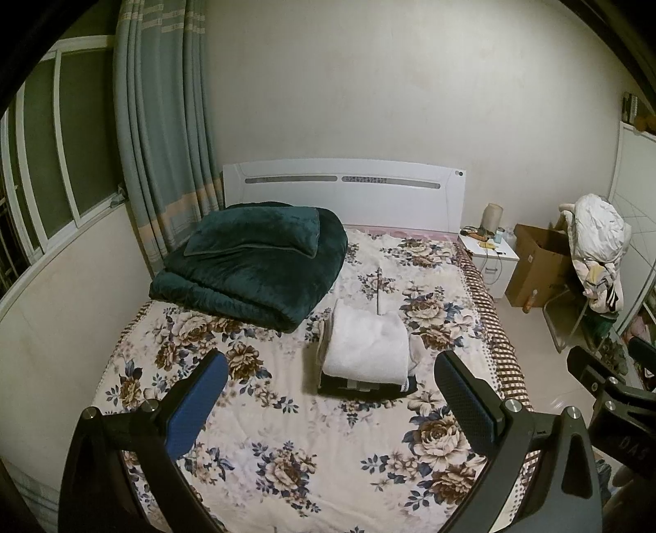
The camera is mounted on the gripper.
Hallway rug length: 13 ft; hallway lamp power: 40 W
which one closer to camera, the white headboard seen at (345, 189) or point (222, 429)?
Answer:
Point (222, 429)
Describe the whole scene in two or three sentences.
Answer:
A bedroom is seen from above the foot of a bed, with dark gripper jaws reaching in from the bottom of the view. The bed has a flowered cover, with a folded dark green quilt and a small stack of folded cloth on it. A window with a long curtain is on the left, and a bedside cabinet, a cardboard box and a chair piled with fabric are on the right.
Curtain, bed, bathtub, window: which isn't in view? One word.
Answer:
Bathtub
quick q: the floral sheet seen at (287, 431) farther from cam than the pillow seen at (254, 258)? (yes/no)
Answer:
No
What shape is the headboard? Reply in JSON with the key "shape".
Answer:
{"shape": "rectangular"}
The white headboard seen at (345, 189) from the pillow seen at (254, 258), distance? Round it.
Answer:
About 0.9 metres
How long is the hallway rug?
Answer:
13 ft long
